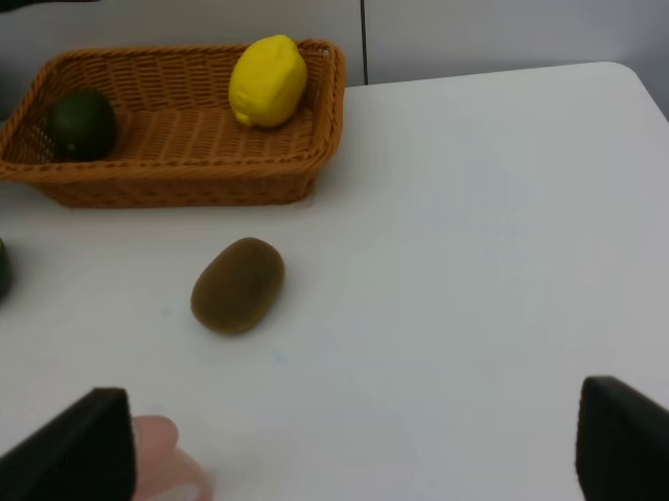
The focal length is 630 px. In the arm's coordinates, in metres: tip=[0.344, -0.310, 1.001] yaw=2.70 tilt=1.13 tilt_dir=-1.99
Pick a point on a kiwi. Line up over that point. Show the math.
Kiwi: pixel (237, 285)
Where the gripper would land: below the picture
Offset right in the picture ≈ -0.076 m
Offset up in the picture ≈ 0.231 m
Picture right, in the arm's axes = (cos(yaw), sin(yaw)) = (cos(2.70), sin(2.70)) = (-0.904, 0.427)
Picture up, in the arm's axes = (-sin(yaw), cos(yaw)) = (-0.427, -0.904)
Move = offset right × picture right + offset up × picture up = -0.076 × (-0.904, 0.427) + 0.231 × (-0.427, -0.904) = (-0.030, -0.241) m
New position = tip + move = (0.344, -0.310) + (-0.030, -0.241) = (0.314, -0.551) m
Distance to move = √((-0.030)² + (-0.241)²) = 0.243 m
Lined up before the move (within 0.02 m)? 0.243 ≥ 0.02, so no
